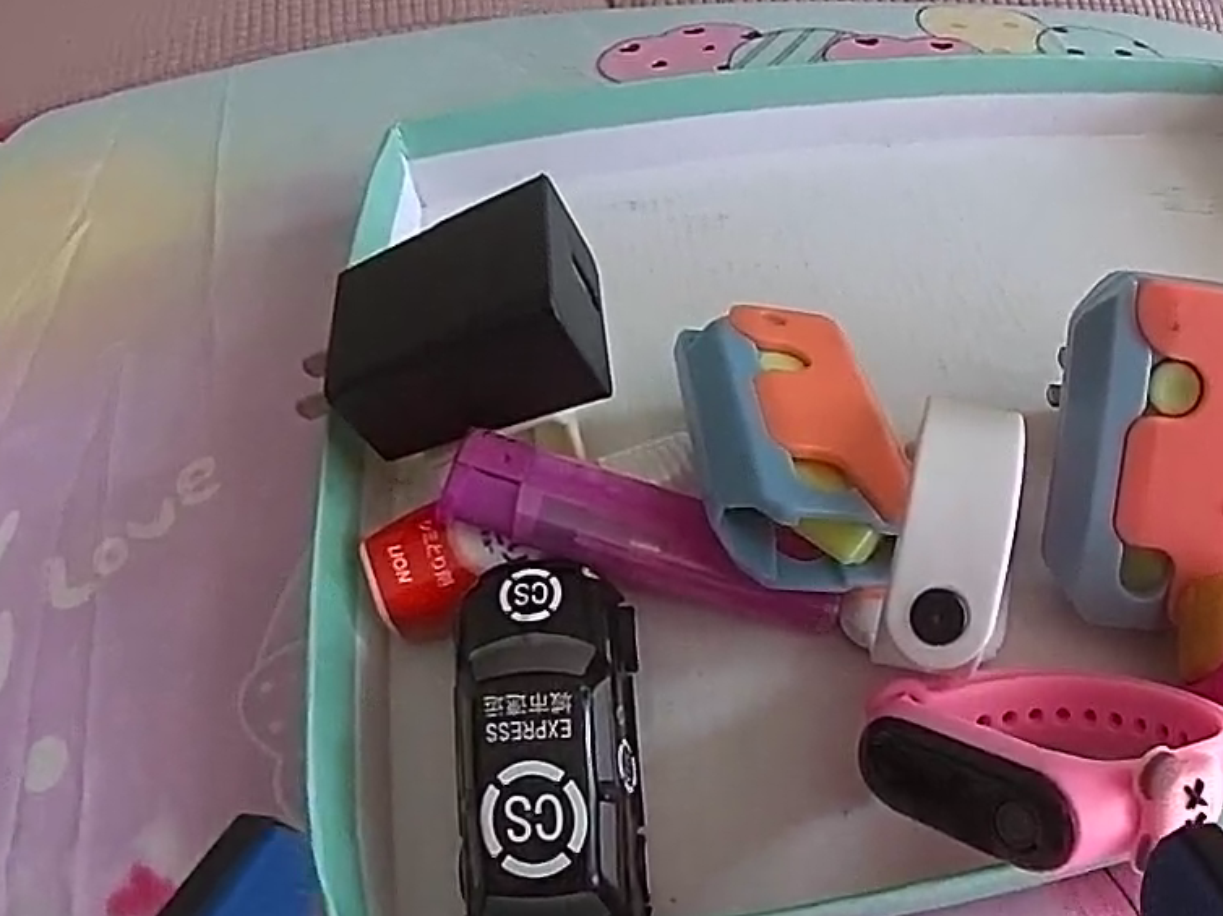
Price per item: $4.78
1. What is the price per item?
The price per item is $4.78.
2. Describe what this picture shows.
A shallow tray holds a black toy car, a black plug-in charger, a purple tube, blue and orange toys, a white gadget and a pink wristband, with parts of a gripper at the bottom edge.
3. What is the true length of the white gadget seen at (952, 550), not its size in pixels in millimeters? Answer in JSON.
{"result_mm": 47}
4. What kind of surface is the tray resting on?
It rests on a pastel surface printed with colourful drawings and lettering.
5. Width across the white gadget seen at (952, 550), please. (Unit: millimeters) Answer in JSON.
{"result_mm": 19}
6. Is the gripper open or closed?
It looks open
